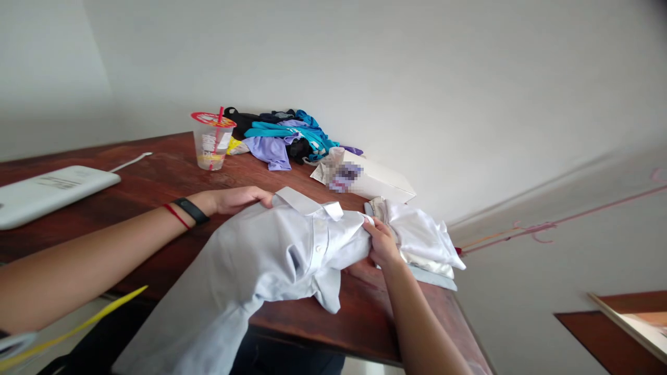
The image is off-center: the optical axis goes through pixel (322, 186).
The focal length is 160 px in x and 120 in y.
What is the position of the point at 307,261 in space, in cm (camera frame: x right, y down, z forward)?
(-2.1, 13.7, 22.0)

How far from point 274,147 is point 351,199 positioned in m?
0.40

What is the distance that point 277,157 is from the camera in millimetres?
617

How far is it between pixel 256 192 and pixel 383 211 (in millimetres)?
441

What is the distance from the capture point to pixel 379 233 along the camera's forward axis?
1.107 ft

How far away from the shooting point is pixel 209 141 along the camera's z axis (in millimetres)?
374

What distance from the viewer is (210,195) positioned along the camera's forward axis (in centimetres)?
26.9

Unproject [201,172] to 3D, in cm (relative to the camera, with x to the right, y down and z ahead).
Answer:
(-32.8, -4.4, 43.4)

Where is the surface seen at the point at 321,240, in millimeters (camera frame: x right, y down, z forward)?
(-2, 113, 251)

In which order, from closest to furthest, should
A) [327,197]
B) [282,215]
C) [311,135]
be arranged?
[282,215], [327,197], [311,135]

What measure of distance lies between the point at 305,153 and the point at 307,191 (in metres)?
0.26

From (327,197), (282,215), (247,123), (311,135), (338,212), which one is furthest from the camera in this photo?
(311,135)

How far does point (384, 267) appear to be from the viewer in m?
0.33

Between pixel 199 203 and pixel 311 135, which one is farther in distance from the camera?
pixel 311 135

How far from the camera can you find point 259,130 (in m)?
0.64

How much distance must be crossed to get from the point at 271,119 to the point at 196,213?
668mm

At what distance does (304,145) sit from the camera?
682 mm

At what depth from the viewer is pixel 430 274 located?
43.8 centimetres

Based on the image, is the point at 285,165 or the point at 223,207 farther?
the point at 285,165

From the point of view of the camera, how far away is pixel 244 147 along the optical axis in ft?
1.90

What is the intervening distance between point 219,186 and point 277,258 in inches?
12.64

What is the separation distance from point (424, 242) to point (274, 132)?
704 mm

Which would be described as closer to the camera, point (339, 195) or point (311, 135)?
point (339, 195)
